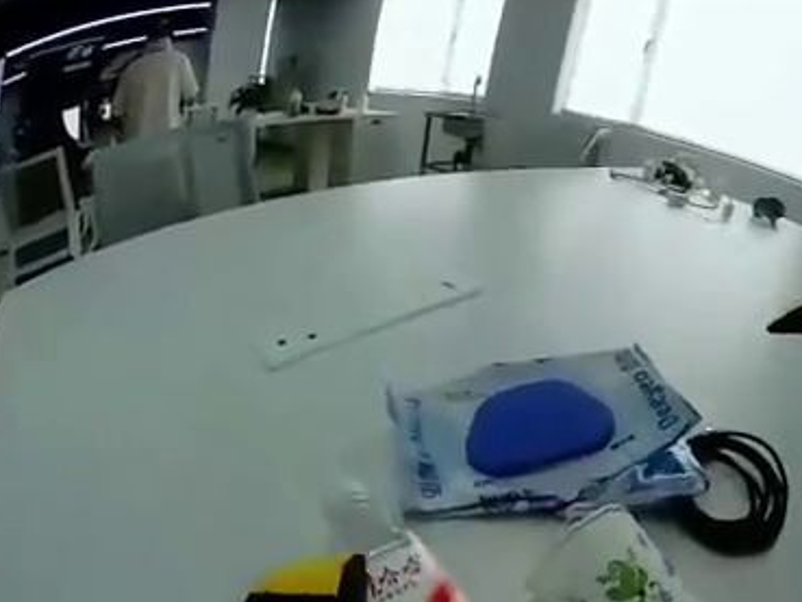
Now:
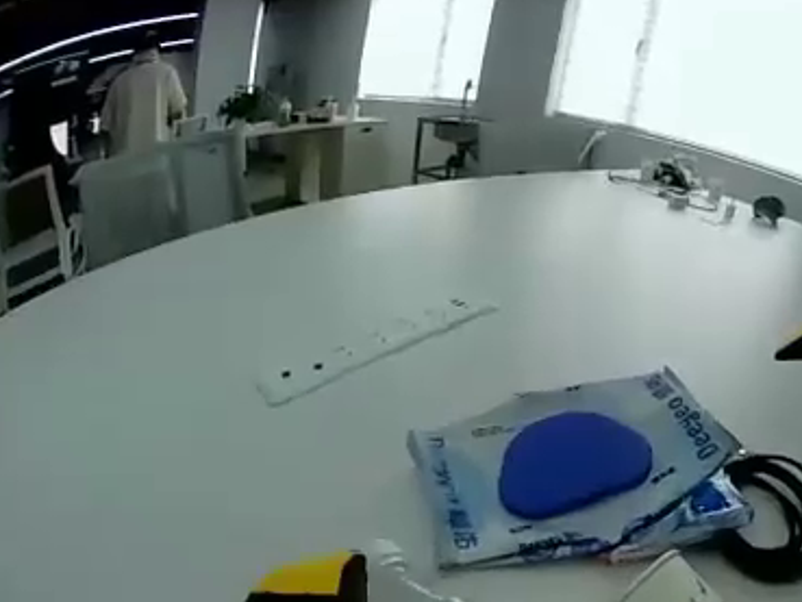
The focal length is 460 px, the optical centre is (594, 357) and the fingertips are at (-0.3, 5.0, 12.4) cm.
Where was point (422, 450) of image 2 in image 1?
[399, 410]
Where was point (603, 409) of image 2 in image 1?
[572, 380]
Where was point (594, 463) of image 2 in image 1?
[557, 428]
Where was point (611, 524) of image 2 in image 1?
[569, 484]
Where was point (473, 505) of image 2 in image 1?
[441, 460]
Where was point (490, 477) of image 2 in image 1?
[459, 435]
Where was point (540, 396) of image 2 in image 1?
[512, 366]
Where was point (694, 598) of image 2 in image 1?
[631, 548]
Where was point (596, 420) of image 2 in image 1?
[564, 389]
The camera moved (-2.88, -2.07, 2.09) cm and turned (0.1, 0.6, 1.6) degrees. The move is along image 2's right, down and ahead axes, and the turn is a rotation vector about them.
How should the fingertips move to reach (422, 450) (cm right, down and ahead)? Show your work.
In image 1: (399, 410)
Lens distortion: too large to triangulate
Estimated depth: about 29.0 cm
Right of the camera: about -11.6 cm
Down from the camera: about 6.3 cm
Offset = (right, down, depth) - fingertips = (-11.6, 6.3, 29.0) - (-0.3, 5.0, 12.4) = (-11.3, 1.3, 16.6) cm
Between the fingers? no
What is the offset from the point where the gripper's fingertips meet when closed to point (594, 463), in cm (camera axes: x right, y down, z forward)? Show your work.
In image 1: (557, 428)
Lens distortion: small
With the camera's turn undone = (557, 428) rotated by (-0.1, -0.6, -1.6) degrees = (554, 430)
Disparity in x = 554 - 594 = -40 px
Pixels from centre = 554 - 594 = -40 px
Depth = (focal length * move right - pixels from centre * move ahead) / disparity = (460 * (-2.88) - (-40) * 2.09) / (-40) = (-1324.8 - (-83.6)) / (-40) = -1241.2 / (-40) = 31.0 cm
Right of the camera: about 0.0 cm
Down from the camera: about 7.3 cm
Offset = (right, down, depth) - fingertips = (0.0, 7.3, 31.0) - (-0.3, 5.0, 12.4) = (0.3, 2.3, 18.6) cm
Between the fingers? no
